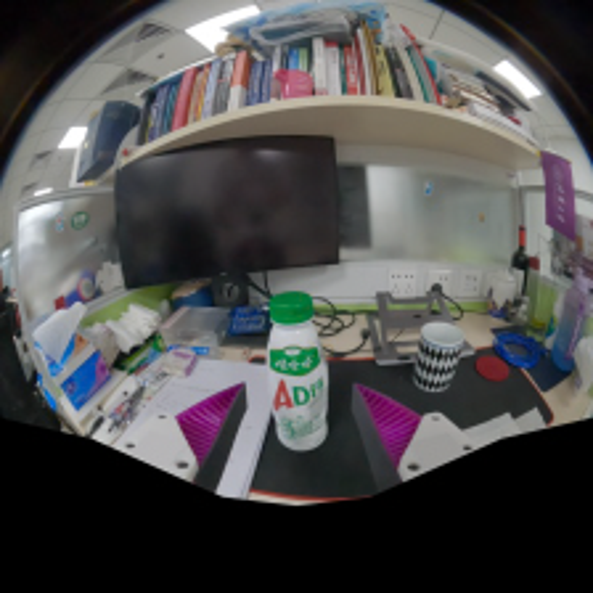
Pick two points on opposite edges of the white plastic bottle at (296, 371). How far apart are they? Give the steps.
True size ≈ 5.6 cm
Edges: (268, 371), (326, 371)
Apparent size = 326 − 268 = 58 px
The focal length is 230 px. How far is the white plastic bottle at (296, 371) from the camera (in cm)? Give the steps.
Distance = focal length × true size / apparent size = 230 × 5.6 / 58 = 22.2 cm
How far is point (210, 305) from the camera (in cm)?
65.4
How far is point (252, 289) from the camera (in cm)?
65.7
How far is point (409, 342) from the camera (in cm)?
43.8
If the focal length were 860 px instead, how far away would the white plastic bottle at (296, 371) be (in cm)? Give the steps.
Distance = focal length × true size / apparent size = 860 × 5.6 / 58 = 83.0 cm
